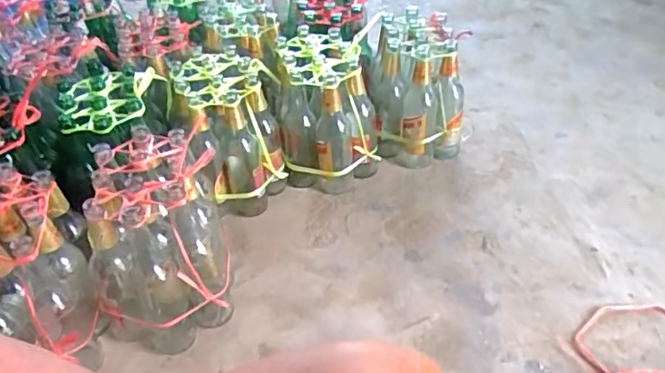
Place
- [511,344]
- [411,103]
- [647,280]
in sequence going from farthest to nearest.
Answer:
[411,103] > [647,280] > [511,344]

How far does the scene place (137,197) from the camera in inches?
29.86

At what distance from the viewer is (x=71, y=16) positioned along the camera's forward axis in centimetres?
129.4

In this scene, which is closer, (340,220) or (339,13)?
(340,220)

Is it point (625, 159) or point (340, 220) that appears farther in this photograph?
point (625, 159)

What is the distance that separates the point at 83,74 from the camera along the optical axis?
3.497 ft

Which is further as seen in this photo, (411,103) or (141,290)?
(411,103)

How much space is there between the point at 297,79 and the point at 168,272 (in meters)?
0.417

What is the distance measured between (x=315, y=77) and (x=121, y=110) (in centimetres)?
34.6

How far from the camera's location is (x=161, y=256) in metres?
0.810

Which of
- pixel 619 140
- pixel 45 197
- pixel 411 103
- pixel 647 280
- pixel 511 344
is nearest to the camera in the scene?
pixel 45 197

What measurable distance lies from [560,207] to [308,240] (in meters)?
0.516

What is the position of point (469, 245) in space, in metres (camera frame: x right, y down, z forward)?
(0.256, 0.110, 1.041)

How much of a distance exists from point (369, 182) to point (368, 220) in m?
0.118

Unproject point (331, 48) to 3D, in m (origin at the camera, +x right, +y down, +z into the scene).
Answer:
(-0.002, -0.273, 1.090)

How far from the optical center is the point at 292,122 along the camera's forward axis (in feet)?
3.593

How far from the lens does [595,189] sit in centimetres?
118.3

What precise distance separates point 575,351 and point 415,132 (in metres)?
0.511

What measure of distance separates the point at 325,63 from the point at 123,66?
1.287 feet

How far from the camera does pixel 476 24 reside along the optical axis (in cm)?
177.5

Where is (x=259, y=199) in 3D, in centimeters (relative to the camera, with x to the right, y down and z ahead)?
(-14.5, 2.5, 108.2)

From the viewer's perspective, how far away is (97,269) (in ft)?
2.632

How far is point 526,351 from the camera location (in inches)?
34.08
